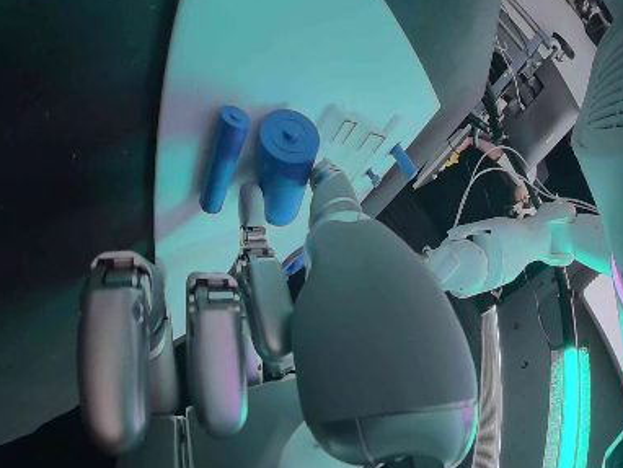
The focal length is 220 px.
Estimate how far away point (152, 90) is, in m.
0.066
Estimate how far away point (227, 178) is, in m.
0.106
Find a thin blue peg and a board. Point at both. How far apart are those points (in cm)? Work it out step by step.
Thin blue peg: at (222, 157), depth ~ 9.5 cm
Board: at (297, 7), depth ~ 7.2 cm
Difference in the image plane ~ 6.0 cm
Depth difference = 9.5 - 7.2 = 2.3 cm
Straight-line distance = sqrt(difference in the image plane**2 + depth difference**2) = sqrt(6.0**2 + 2.3**2) = 6.4 cm
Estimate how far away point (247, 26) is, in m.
0.068
